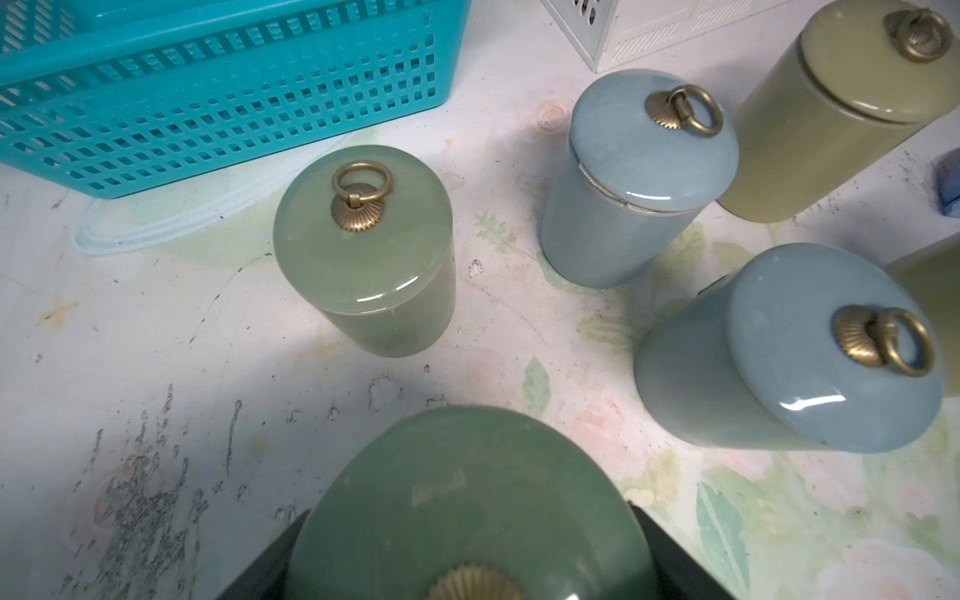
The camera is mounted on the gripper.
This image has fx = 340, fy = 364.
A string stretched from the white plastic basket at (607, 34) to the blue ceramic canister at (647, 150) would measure 7.1 in.
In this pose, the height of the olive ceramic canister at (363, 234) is 3.8 in.
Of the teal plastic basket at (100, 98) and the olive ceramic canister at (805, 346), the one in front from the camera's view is the olive ceramic canister.
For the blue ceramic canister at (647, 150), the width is 2.9 in.
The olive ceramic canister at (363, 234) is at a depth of 5.3 in.
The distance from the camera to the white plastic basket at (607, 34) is 10.1 in.
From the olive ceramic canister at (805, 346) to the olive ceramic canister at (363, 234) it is 6.7 in.
